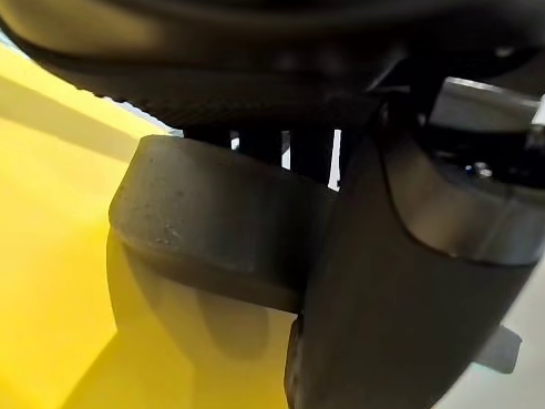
Query: What's the camera depth reading for the surface at (206, 202) in centimetres? Round it. Return JSON.
Result: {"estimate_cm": 9}
Query: What's the camera depth reading for the surface at (2, 269) in centimetres? Round it. Return JSON.
Result: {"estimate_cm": 9}
Query: What's the camera depth reading for the surface at (43, 166) in centimetres? Round it. Return JSON.
Result: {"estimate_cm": 13}
